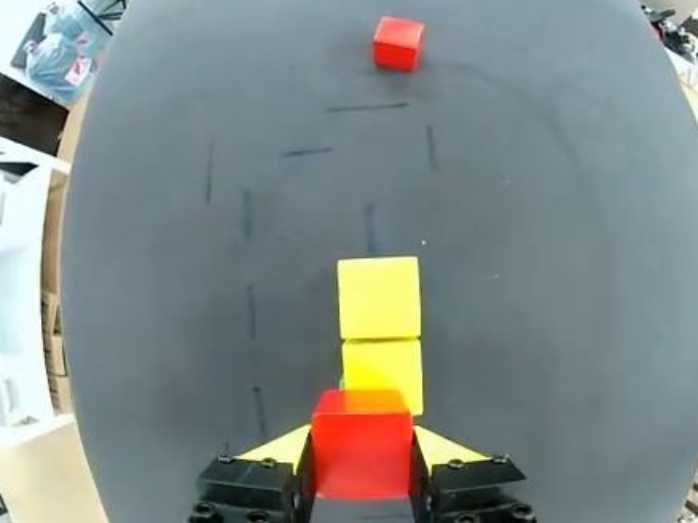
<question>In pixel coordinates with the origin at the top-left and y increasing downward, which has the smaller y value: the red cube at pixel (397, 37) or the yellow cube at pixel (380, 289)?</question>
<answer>The red cube</answer>
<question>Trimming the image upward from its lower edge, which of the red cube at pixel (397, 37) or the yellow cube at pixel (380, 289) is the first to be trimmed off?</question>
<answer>The yellow cube</answer>
